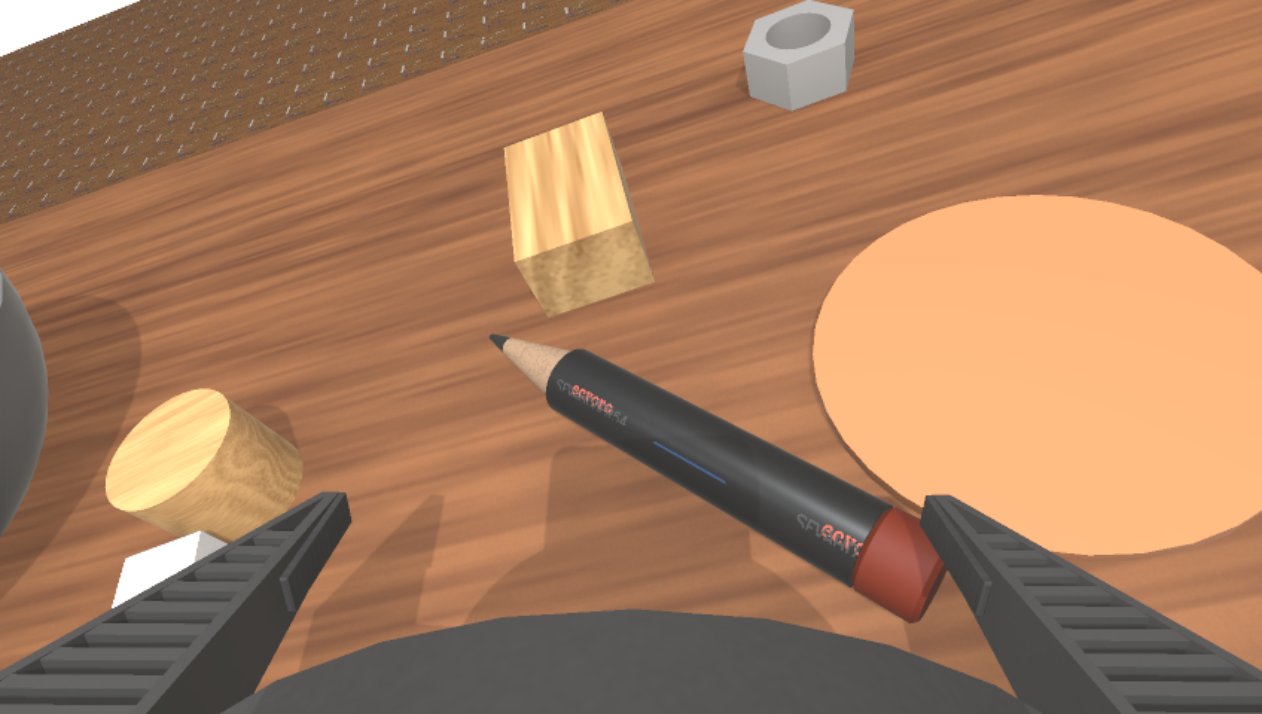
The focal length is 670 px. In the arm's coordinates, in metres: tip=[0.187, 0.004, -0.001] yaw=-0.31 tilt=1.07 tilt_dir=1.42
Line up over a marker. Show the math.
Marker: at (743, 476)
Where the gripper would land if lowered vertically: (683, 580)
Error right in the image ≈ 0.016 m
Error up in the image ≈ 0.013 m
Image right, in the arm's axes = (cos(yaw), sin(yaw)) = (cos(-0.31), sin(-0.31)) = (0.952, -0.305)
Image up, in the arm's axes = (-sin(yaw), cos(yaw)) = (0.305, 0.952)
Move = error right × image right + error up × image up = 0.016 × (0.952, -0.305) + 0.013 × (0.305, 0.952) = (0.019, 0.007) m
Goal = tip + move = (0.187, 0.004) + (0.019, 0.007) = (0.206, 0.011) m
Length of the move = √(0.019² + 0.007²) = 0.02025 m
Lined up to begin with (within 0.02 m)? 0.02025 ≥ 0.02, so no
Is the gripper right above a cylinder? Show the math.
Cylinder: at (204, 469)
Where the gripper would land if lowered vertically: (683, 580)
Error right in the image ≈ -0.109 m
Error up in the image ≈ 0.027 m
Image right, in the arm's axes = (cos(yaw), sin(yaw)) = (cos(-0.31), sin(-0.31)) = (0.952, -0.305)
Image up, in the arm's axes = (-sin(yaw), cos(yaw)) = (0.305, 0.952)
Move = error right × image right + error up × image up = -0.109 × (0.952, -0.305) + 0.027 × (0.305, 0.952) = (-0.096, 0.059) m
Goal = tip + move = (0.187, 0.004) + (-0.096, 0.059) = (0.091, 0.063) m
Length of the move = √((-0.096)² + 0.059²) = 0.113 m
Lined up (within 0.02 m)? 0.113 ≥ 0.02, so no
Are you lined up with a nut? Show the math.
Nut: at (805, 66)
Where the gripper would land if lowered vertically: (683, 580)
Error right in the image ≈ 0.048 m
Error up in the image ≈ 0.152 m
Image right, in the arm's axes = (cos(yaw), sin(yaw)) = (cos(-0.31), sin(-0.31)) = (0.952, -0.305)
Image up, in the arm's axes = (-sin(yaw), cos(yaw)) = (0.305, 0.952)
Move = error right × image right + error up × image up = 0.048 × (0.952, -0.305) + 0.152 × (0.305, 0.952) = (0.092, 0.130) m
Goal = tip + move = (0.187, 0.004) + (0.092, 0.130) = (0.279, 0.134) m
Length of the move = √(0.092² + 0.130²) = 0.159 m
Lined up (within 0.02 m)? 0.159 ≥ 0.02, so no
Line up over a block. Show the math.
Block: at (573, 217)
Where the gripper would land if lowered vertically: (683, 580)
Error right in the image ≈ -0.022 m
Error up in the image ≈ 0.093 m
Image right, in the arm's axes = (cos(yaw), sin(yaw)) = (cos(-0.31), sin(-0.31)) = (0.952, -0.305)
Image up, in the arm's axes = (-sin(yaw), cos(yaw)) = (0.305, 0.952)
Move = error right × image right + error up × image up = -0.022 × (0.952, -0.305) + 0.093 × (0.305, 0.952) = (0.007, 0.095) m
Goal = tip + move = (0.187, 0.004) + (0.007, 0.095) = (0.194, 0.099) m
Length of the move = √(0.007² + 0.095²) = 0.095 m
Lined up to begin with (within 0.02 m)? 0.095 ≥ 0.02, so no
